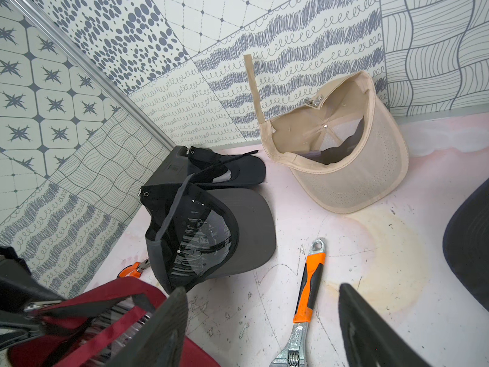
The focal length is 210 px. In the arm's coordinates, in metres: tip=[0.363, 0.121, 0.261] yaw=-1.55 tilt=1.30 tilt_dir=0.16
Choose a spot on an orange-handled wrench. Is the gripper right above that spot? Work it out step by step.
Orange-handled wrench: pixel (292, 356)
Spot straight below the gripper: (353, 366)
Gap right in the picture ≈ -0.073 m
Gap up in the picture ≈ 0.013 m
Picture right, in the arm's axes = (cos(yaw), sin(yaw)) = (cos(-1.55), sin(-1.55)) = (0.021, -1.000)
Picture up, in the arm's axes = (-sin(yaw), cos(yaw)) = (1.000, 0.021)
Move = gap right · picture right + gap up · picture up = -0.073 · (0.021, -1.000) + 0.013 · (1.000, 0.021) = (0.011, 0.073) m
Target = tip + move = (0.363, 0.121) + (0.011, 0.073) = (0.374, 0.194) m
Length of the move = √(0.011² + 0.073²) = 0.074 m
Lined up (within 0.02 m)? 0.074 ≥ 0.02, so no
